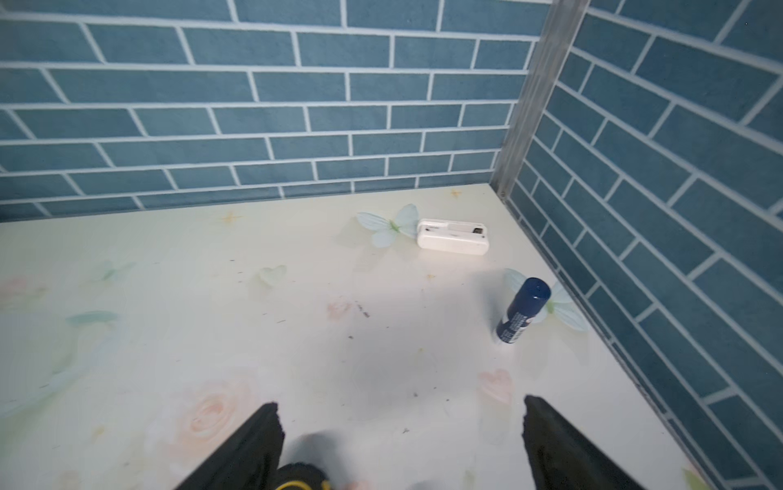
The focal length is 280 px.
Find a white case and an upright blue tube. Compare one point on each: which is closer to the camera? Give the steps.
White case: pixel (453, 238), depth ≈ 40.2 cm
Upright blue tube: pixel (523, 312), depth ≈ 27.6 cm
Compare the depths: 27.6 < 40.2
Closer: upright blue tube
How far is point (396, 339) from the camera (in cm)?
32.3
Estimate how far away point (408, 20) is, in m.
0.36
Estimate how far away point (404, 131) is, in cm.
46.9
